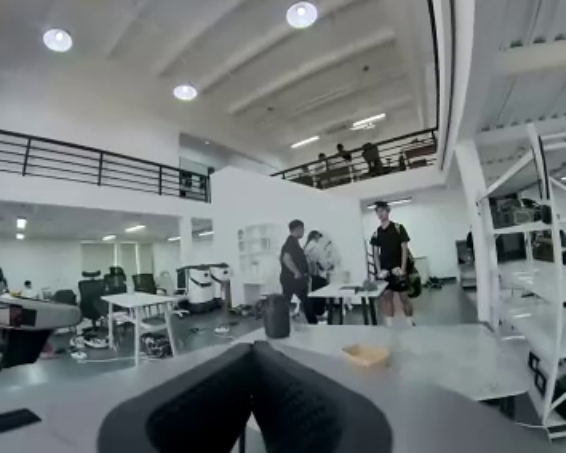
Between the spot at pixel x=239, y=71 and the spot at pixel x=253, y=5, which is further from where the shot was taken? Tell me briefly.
The spot at pixel x=239, y=71 lies farther out.

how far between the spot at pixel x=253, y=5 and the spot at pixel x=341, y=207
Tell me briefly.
approx 15.3 ft

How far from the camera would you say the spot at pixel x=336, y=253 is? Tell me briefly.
Depth: 15.4 ft.

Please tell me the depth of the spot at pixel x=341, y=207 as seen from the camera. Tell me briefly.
It's 15.5 ft away.

